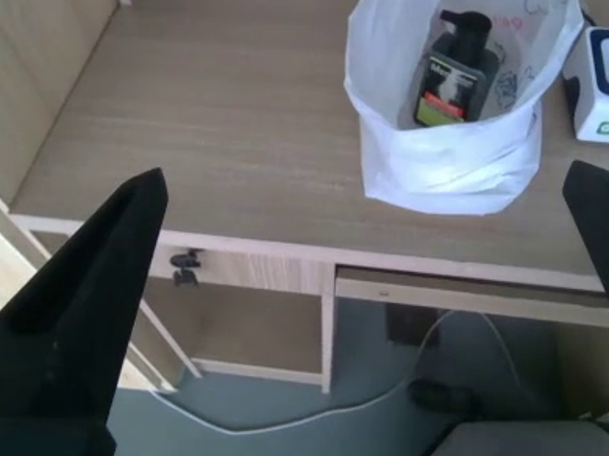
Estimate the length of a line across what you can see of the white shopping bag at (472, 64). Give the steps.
True span ~ 19.4 cm
Opposite edges: (348, 24), (549, 89)
Apparent span = sqrt((549 - 348)**2 + (89 - 24)**2) = 211 px
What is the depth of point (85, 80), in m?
0.596
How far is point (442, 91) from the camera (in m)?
0.502
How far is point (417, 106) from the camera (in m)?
0.540
